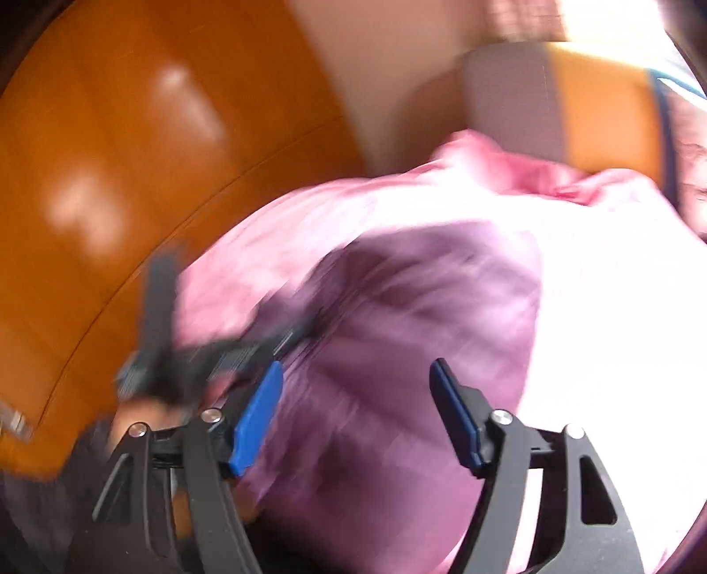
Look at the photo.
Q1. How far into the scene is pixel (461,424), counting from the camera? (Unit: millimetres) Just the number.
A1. 80

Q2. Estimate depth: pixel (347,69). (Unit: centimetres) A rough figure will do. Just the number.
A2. 116

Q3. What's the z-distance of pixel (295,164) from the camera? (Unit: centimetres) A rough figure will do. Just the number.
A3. 133

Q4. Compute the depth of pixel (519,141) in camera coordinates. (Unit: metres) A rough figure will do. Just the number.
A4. 0.71

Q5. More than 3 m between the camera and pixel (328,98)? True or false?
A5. false

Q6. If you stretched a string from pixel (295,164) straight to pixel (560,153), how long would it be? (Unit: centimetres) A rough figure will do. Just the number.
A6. 126

